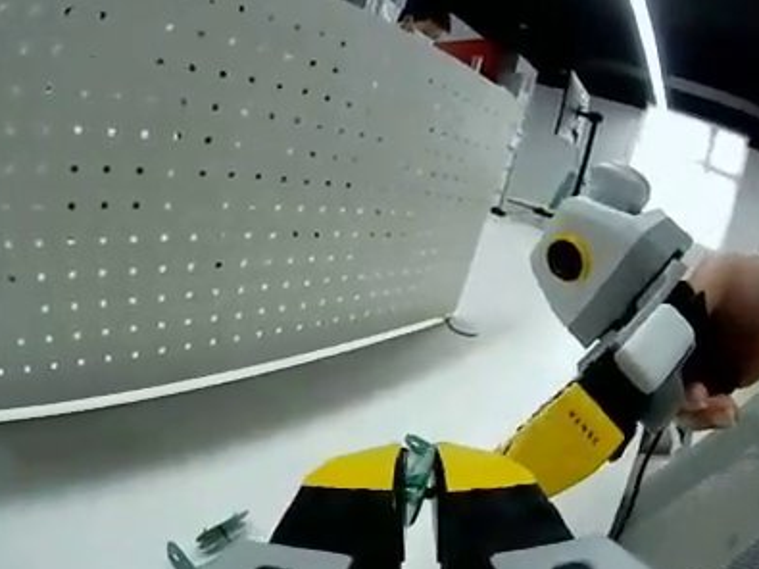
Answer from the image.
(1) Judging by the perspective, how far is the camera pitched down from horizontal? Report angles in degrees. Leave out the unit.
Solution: 21
